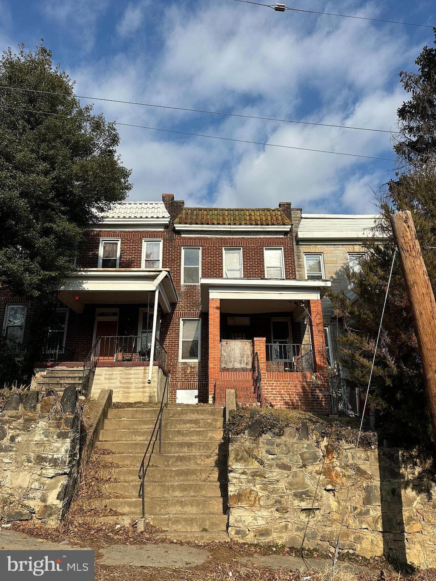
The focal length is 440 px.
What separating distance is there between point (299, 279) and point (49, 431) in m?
9.82

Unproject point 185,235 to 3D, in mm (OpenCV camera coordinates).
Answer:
(-1382, -2361, 18719)

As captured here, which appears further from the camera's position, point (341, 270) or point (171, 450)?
point (341, 270)

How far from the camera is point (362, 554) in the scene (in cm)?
750

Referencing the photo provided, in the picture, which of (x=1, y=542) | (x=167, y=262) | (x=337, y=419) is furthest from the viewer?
(x=167, y=262)

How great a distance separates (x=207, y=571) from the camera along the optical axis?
6156 millimetres

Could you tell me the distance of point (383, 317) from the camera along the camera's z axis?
9.05 metres

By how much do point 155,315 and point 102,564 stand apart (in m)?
8.33

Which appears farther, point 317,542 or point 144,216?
point 144,216

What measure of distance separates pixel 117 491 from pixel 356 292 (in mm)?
6501

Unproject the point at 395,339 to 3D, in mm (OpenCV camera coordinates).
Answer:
(3565, 973, 8734)

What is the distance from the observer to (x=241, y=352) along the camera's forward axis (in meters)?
14.6

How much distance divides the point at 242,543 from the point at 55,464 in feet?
11.6

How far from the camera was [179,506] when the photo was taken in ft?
26.4

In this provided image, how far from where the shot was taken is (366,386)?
855 cm

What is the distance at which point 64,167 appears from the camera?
12.6 m

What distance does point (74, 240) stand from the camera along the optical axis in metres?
12.9

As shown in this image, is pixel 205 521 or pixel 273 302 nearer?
pixel 205 521

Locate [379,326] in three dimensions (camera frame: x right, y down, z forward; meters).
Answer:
(3.39, 0.75, 9.17)

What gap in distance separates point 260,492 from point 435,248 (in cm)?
586

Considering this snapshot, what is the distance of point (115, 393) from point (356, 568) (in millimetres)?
8474

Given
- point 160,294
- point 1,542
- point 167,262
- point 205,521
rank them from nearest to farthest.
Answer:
point 1,542
point 205,521
point 160,294
point 167,262

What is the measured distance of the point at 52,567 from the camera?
534cm
